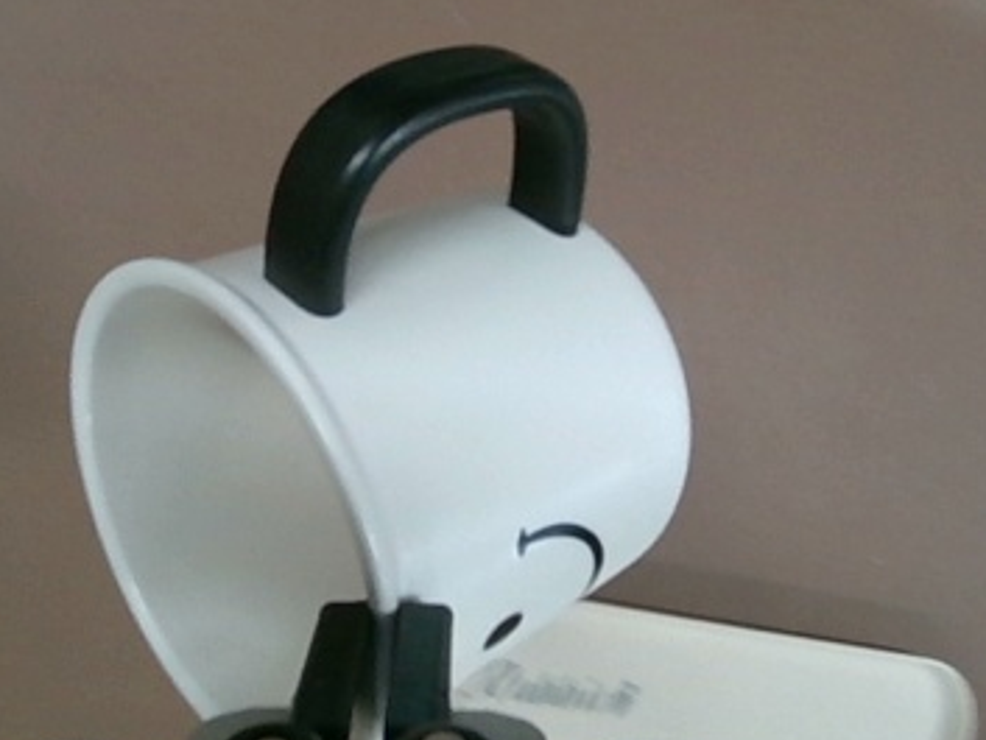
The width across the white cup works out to 10.5 centimeters.
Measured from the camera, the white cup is 15.4 centimeters away.
